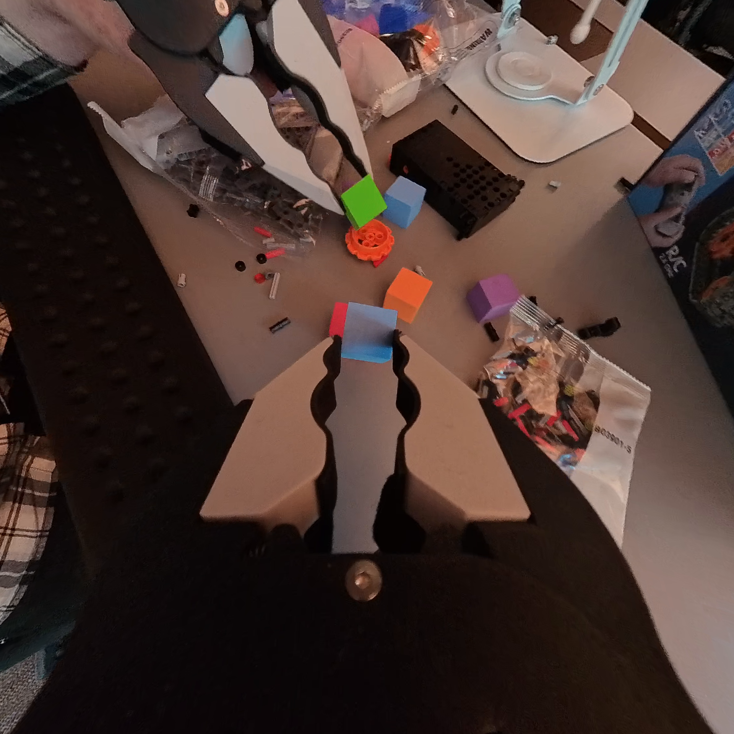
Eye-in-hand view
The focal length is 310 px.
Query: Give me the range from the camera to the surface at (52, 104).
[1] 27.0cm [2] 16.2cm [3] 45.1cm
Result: [1]
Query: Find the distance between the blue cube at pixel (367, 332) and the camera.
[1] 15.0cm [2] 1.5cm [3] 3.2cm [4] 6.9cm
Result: [1]
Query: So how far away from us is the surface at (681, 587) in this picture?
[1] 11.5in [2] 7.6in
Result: [2]
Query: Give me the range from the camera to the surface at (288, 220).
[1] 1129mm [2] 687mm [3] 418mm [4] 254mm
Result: [4]
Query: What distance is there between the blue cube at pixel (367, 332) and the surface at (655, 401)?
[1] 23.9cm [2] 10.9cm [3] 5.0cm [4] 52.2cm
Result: [1]
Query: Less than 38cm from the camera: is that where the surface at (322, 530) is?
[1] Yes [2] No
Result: [1]
